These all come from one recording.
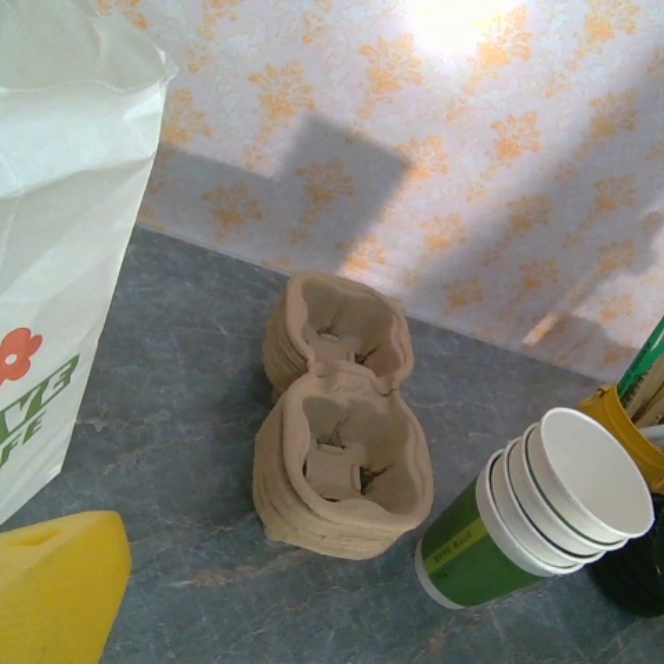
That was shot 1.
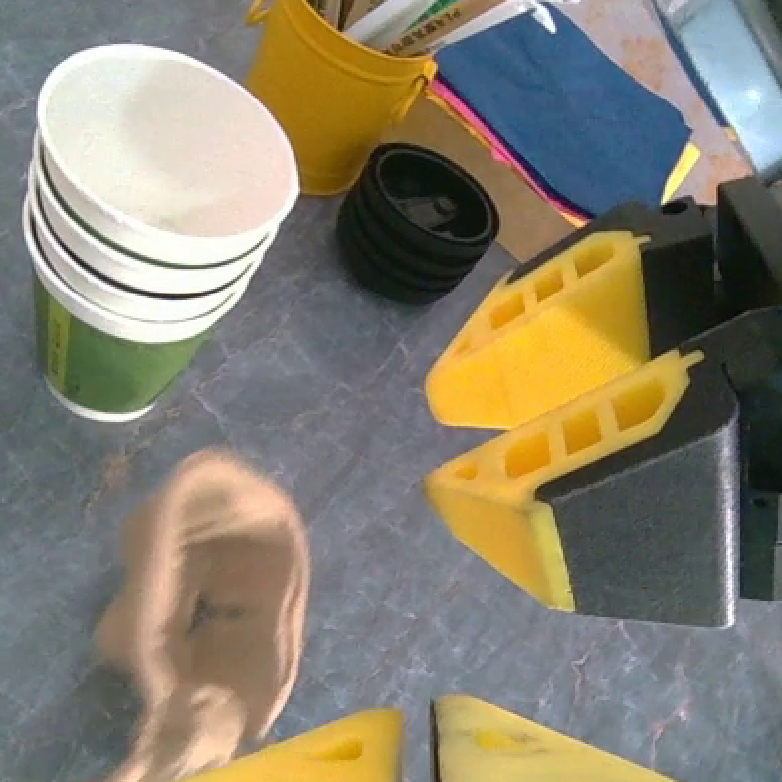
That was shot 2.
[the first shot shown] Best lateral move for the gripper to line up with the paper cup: right.
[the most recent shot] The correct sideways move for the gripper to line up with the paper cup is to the left.
